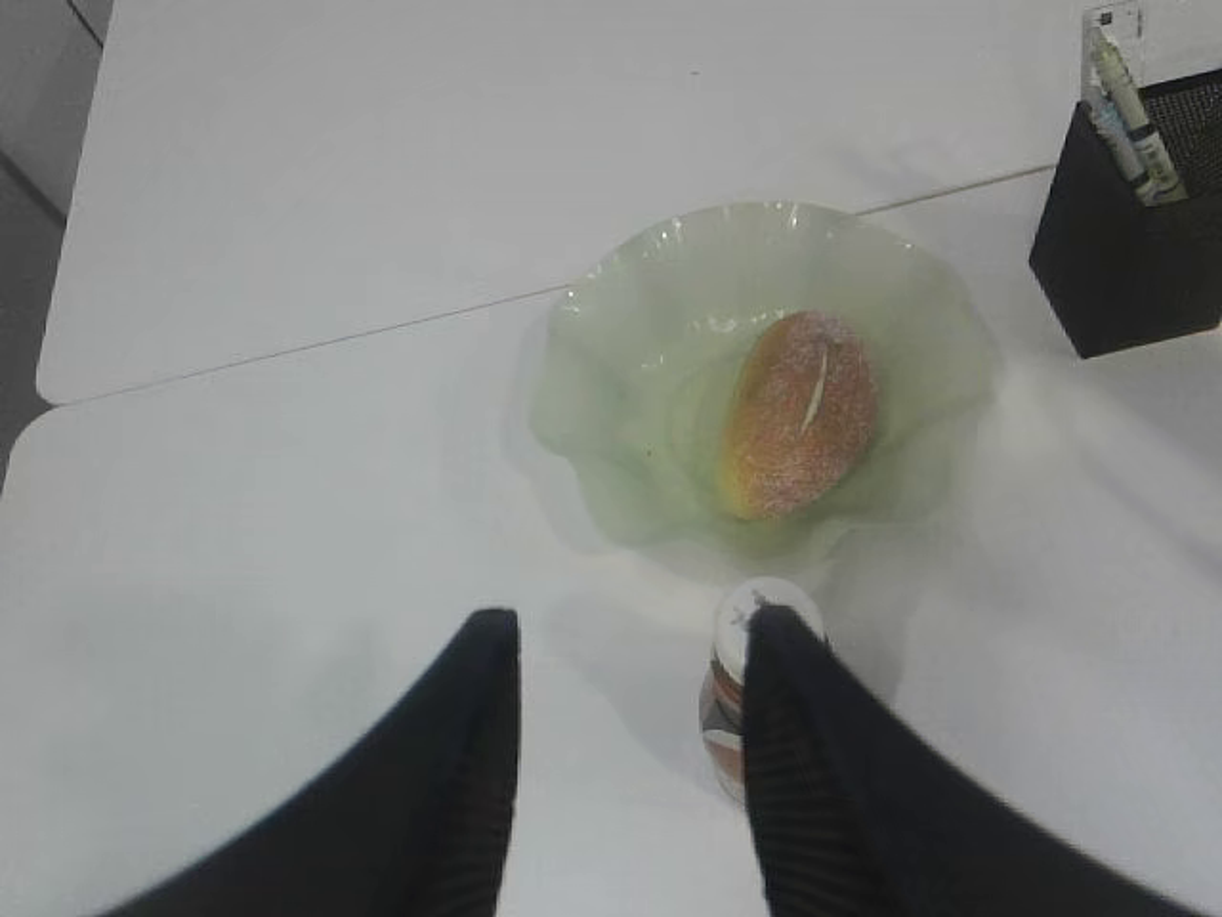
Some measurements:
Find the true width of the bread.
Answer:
6.7 cm
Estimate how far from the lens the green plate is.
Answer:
49.8 cm
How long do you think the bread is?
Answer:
10.2 cm
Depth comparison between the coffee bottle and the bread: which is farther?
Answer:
the bread
